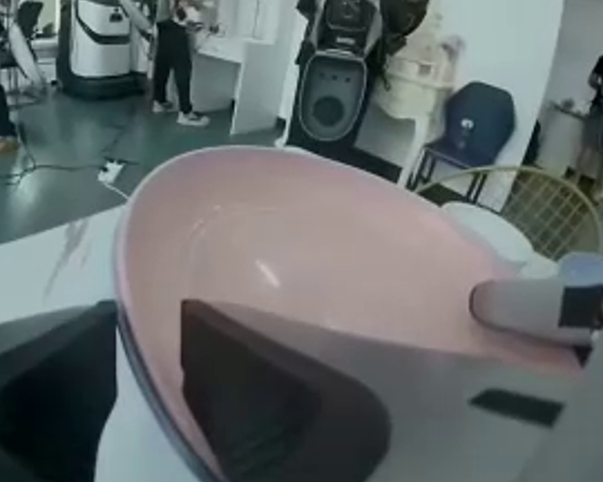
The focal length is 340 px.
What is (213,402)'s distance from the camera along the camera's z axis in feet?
0.355

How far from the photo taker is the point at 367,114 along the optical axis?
2.519 m

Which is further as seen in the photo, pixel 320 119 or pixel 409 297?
pixel 320 119

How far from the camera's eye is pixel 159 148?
6.632 feet

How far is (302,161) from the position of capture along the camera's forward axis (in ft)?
0.676

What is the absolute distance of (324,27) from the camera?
158.7 cm

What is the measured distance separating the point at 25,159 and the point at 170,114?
1.394 m

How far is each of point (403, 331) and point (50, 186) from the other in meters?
1.751

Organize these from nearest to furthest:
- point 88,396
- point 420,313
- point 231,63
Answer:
point 88,396, point 420,313, point 231,63

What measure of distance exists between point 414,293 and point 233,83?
3.032 meters

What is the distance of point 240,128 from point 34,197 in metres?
1.684

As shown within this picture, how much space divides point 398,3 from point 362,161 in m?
1.222

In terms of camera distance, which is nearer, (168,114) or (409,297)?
(409,297)

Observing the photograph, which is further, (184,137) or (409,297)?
(184,137)

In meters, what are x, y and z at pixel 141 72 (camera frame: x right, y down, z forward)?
(-1.502, -1.672, 2.820)

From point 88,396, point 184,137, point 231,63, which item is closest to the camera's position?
point 88,396

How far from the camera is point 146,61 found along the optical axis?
2.755 m

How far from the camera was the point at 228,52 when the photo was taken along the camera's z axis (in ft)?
7.455

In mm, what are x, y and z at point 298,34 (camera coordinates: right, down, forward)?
(88, -1606, 2473)

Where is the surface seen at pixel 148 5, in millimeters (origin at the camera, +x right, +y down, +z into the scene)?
(-1087, -1883, 2071)

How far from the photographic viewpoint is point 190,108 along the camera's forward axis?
2462 millimetres

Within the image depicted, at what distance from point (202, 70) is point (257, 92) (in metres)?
0.551

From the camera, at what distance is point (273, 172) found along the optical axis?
198 millimetres
